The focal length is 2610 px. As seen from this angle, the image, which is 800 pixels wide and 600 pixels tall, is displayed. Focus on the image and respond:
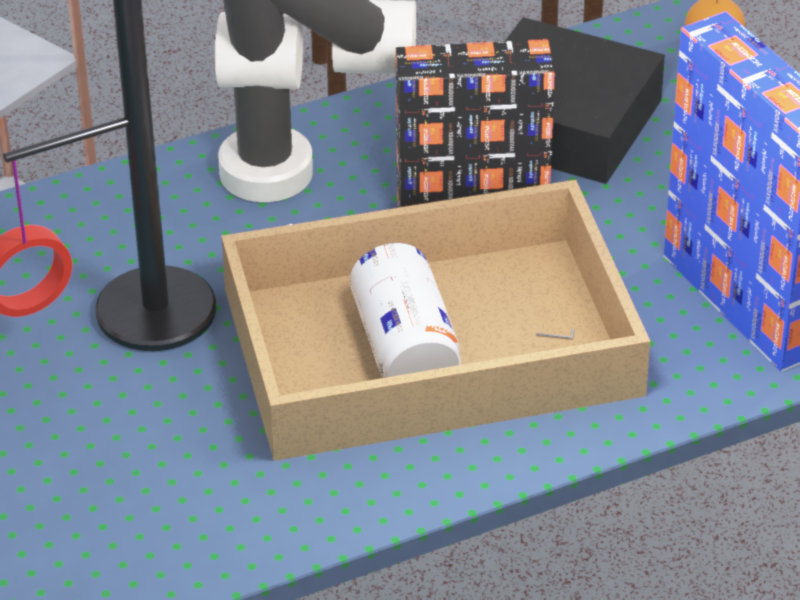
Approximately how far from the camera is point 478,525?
8.205 feet

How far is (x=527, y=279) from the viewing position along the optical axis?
2.742 meters

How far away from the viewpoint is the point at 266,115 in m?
2.790

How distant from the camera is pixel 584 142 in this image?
2.840 meters

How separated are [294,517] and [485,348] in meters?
0.300

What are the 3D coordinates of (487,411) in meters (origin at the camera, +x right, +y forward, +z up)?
(0.086, 2.573, -0.110)

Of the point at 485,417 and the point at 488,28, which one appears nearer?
the point at 485,417

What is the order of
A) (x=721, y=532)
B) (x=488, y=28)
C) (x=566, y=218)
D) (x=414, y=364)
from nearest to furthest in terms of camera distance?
(x=414, y=364), (x=566, y=218), (x=721, y=532), (x=488, y=28)

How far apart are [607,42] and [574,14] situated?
4.774ft

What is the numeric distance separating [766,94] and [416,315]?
40.4 cm

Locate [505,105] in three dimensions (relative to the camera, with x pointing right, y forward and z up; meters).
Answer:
(0.109, 2.695, 0.201)

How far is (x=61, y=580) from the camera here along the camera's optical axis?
7.980ft

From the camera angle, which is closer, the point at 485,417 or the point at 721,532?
the point at 485,417

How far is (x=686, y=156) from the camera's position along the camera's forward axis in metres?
2.654

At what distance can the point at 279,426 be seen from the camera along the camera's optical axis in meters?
2.519

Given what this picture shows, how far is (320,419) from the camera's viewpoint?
8.287ft

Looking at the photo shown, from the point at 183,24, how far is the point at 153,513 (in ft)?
6.571
